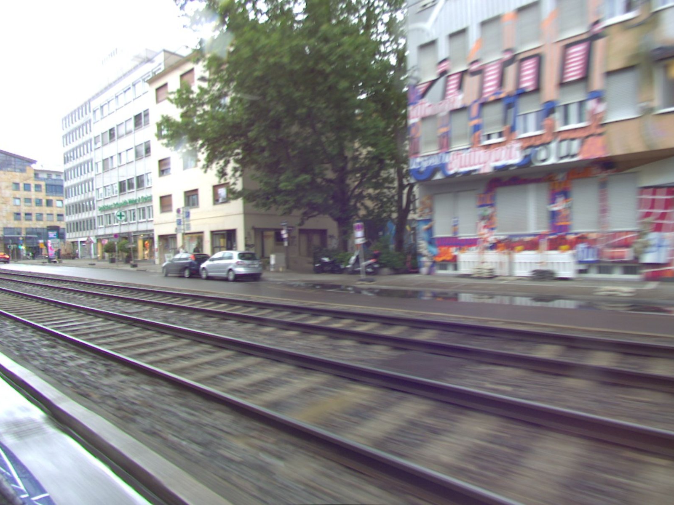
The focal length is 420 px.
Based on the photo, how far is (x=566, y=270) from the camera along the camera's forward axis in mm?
15695

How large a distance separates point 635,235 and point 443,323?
1095 cm

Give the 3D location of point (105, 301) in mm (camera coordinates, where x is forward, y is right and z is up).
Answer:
(13883, -7621, -1574)

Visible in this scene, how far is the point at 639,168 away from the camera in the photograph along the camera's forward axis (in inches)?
577

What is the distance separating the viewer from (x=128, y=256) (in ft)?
145

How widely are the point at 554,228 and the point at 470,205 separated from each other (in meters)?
3.74

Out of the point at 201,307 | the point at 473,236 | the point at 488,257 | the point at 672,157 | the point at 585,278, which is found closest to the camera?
the point at 201,307

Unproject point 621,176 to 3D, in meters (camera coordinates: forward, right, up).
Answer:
(15.18, 10.30, 2.68)

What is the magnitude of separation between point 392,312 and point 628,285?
8.92 metres

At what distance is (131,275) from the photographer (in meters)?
34.3

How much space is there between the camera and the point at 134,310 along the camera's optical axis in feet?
38.5

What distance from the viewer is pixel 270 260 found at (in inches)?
1081

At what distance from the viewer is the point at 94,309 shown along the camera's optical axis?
39.6 ft

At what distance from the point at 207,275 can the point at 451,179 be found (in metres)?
13.6

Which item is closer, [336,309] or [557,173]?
[336,309]

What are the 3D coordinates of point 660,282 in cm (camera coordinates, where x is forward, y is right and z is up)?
(1438, 1113, -101)

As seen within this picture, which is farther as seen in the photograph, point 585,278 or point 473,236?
point 473,236

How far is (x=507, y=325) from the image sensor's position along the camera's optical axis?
300 inches

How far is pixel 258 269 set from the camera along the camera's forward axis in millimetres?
21907

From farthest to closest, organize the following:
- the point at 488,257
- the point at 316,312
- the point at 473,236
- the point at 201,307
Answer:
the point at 473,236 > the point at 488,257 > the point at 201,307 > the point at 316,312

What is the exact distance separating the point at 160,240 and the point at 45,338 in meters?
33.1

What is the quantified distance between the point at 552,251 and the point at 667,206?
3899mm
